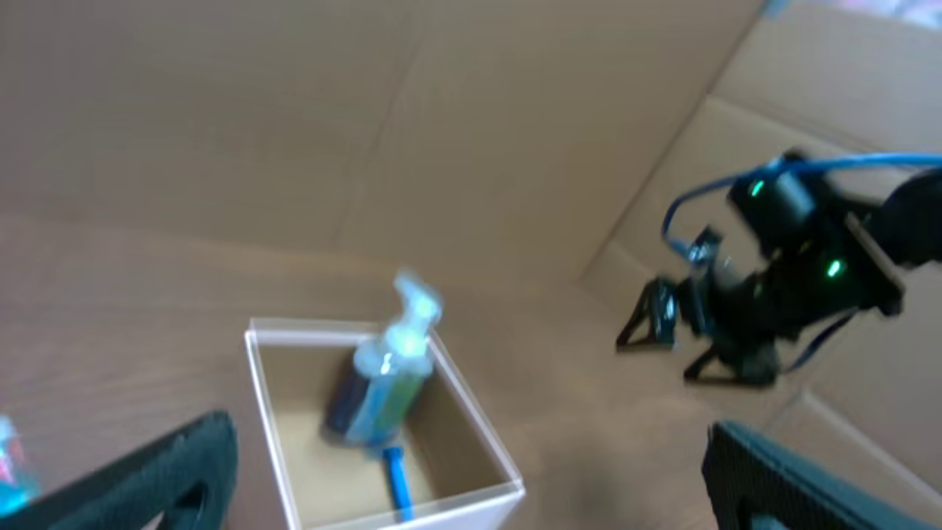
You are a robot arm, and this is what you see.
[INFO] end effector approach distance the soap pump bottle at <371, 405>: 10.4 inches
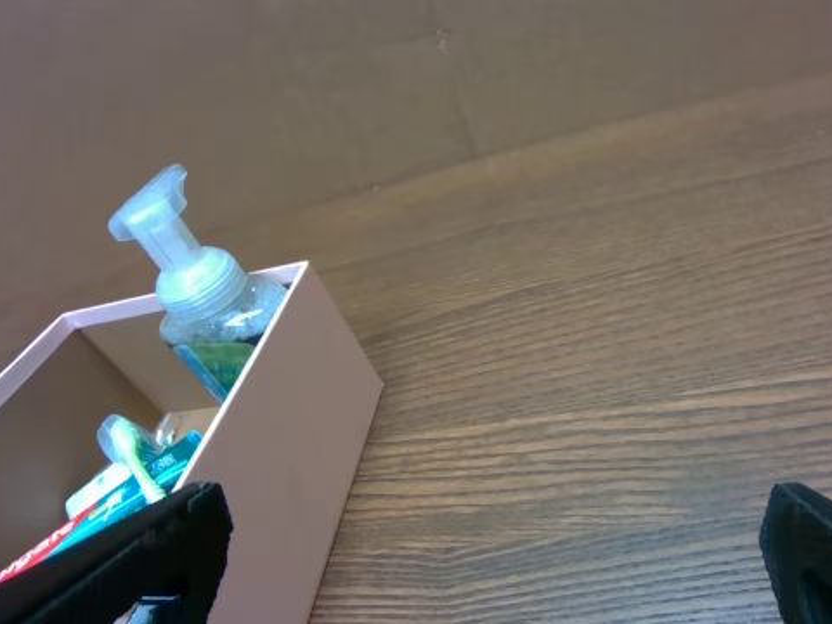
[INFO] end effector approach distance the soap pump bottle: 7.5 inches
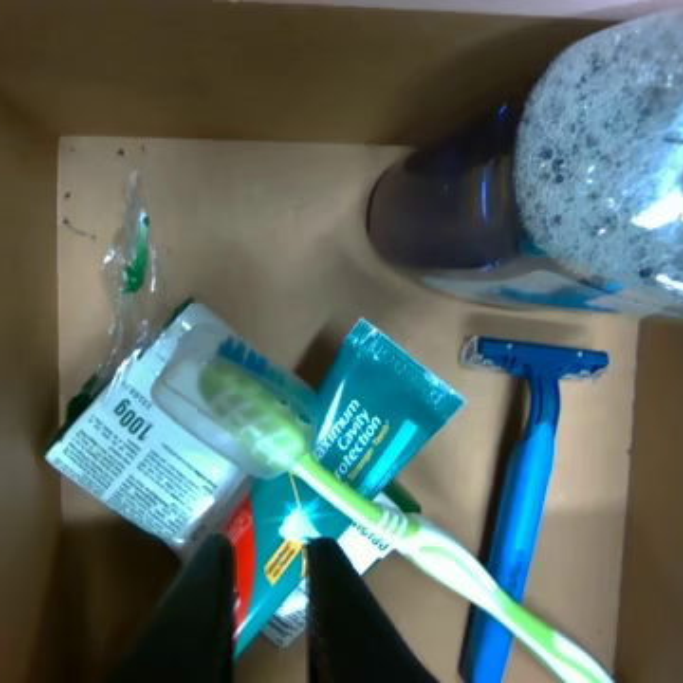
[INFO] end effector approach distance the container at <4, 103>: 2.9 inches
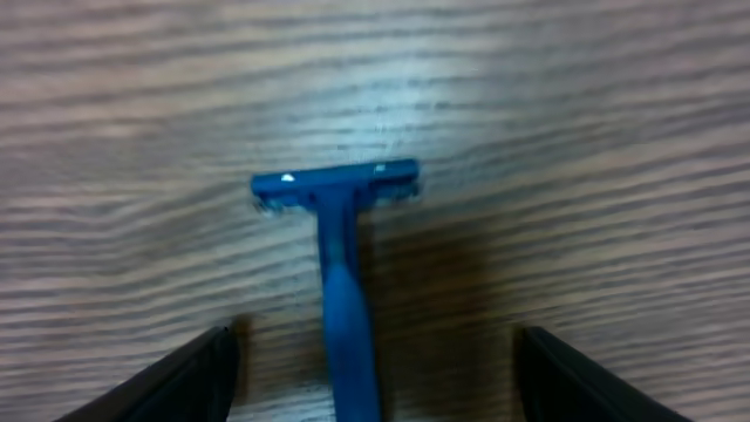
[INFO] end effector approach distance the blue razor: 0.7 inches
